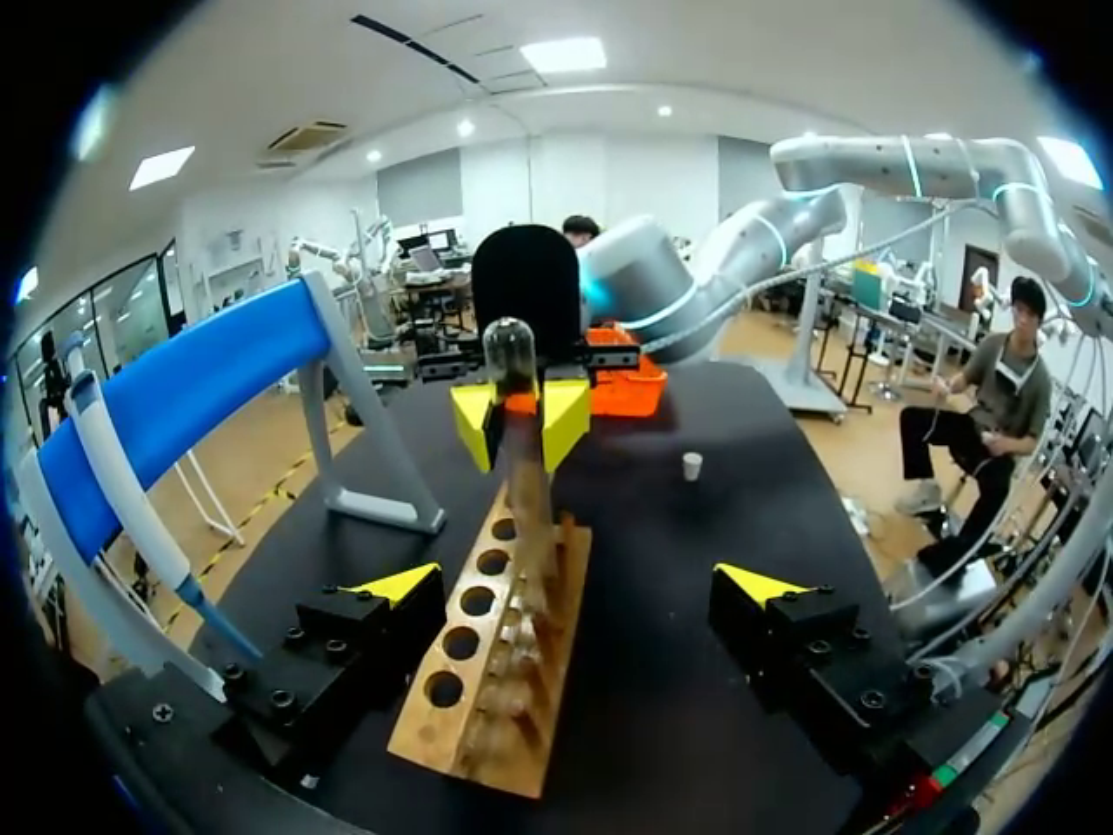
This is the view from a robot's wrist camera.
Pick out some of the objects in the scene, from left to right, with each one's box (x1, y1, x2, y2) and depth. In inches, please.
wooden test tube rack: [388, 487, 591, 798], 7.8 in
orange plastic bin: [588, 325, 668, 418], 20.2 in
small white cup: [682, 452, 703, 482], 15.9 in

